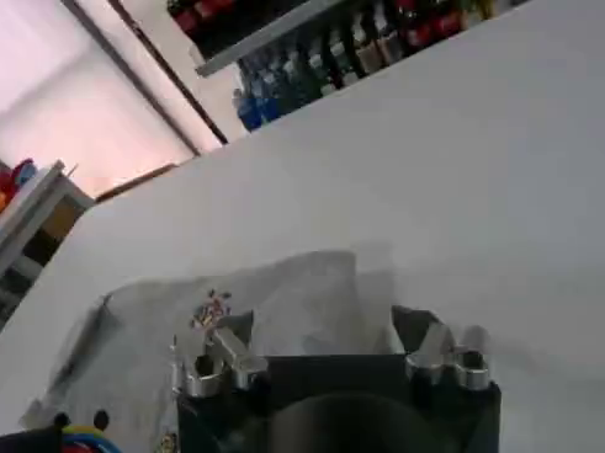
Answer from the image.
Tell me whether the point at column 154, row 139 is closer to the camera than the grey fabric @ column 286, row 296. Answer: no
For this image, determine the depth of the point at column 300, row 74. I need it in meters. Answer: 1.245 meters
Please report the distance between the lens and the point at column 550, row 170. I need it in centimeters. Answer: 25.3 centimeters
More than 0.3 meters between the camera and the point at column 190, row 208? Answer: yes
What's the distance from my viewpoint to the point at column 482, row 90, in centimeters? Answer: 34.0 centimeters
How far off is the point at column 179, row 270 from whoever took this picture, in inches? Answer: 16.1 inches
